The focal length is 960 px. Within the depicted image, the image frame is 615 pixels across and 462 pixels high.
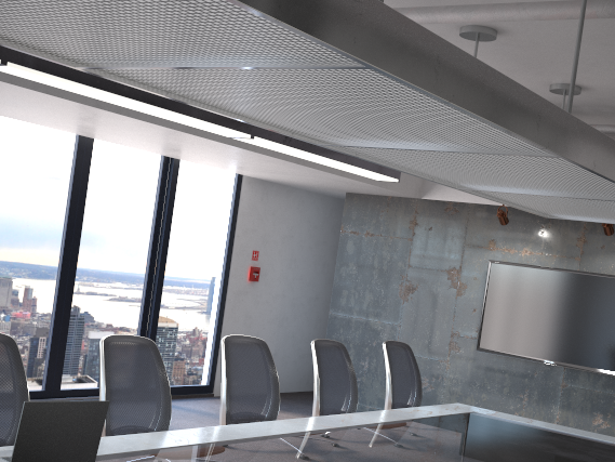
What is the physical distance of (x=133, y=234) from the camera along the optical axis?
9833 mm

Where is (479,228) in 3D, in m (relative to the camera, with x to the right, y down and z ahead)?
(1.83, -0.02, 10.17)

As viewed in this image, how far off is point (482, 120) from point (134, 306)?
6912mm

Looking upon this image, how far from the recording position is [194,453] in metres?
4.33

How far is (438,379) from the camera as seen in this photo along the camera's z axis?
404 inches

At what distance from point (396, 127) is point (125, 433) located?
2114 millimetres

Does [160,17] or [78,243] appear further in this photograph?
[78,243]

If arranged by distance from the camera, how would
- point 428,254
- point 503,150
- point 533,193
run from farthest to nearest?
point 428,254, point 533,193, point 503,150

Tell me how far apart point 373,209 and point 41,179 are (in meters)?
3.83

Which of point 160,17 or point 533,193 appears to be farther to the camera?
point 533,193

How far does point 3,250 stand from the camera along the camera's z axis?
338 inches

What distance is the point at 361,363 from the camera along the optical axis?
10824 millimetres

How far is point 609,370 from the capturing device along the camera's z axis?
357 inches

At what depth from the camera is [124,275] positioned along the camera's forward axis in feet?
32.1

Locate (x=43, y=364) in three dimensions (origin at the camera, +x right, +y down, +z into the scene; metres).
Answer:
(-2.49, 1.26, 9.04)

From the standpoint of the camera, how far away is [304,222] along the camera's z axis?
12.0m

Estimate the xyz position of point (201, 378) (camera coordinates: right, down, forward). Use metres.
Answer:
(-1.20, 1.66, 10.78)

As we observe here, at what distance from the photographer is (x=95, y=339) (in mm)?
9539

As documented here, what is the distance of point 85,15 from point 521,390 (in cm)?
772

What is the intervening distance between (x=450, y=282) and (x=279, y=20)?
26.3ft

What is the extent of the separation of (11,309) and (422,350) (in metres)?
4.32

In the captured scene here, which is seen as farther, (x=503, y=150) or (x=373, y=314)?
(x=373, y=314)

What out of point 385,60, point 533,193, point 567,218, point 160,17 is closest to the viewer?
point 160,17
